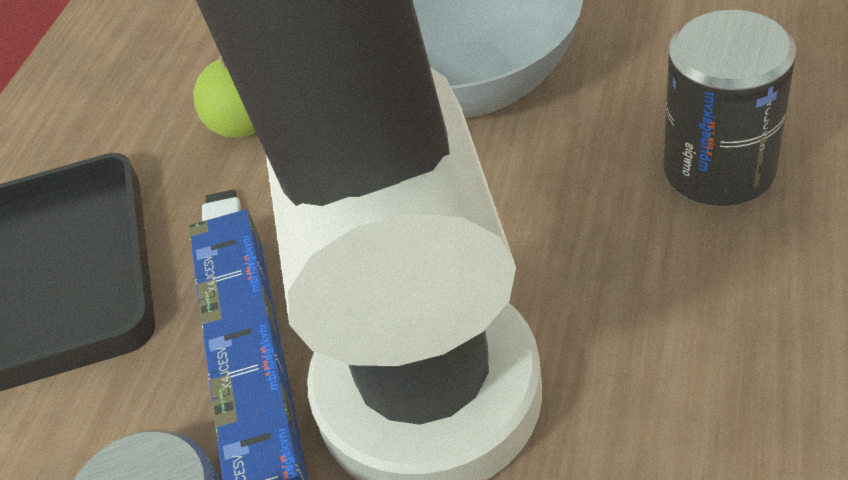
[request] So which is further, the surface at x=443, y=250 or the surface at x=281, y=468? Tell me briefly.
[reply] Looks like the surface at x=281, y=468.
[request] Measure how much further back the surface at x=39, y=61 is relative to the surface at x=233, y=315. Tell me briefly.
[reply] Estimated 269 mm.
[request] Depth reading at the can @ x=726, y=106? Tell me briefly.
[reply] Somewhere near 612 mm.
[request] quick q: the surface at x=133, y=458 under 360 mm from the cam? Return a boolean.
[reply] false
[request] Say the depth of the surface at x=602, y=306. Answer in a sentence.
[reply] The depth is 642 mm.
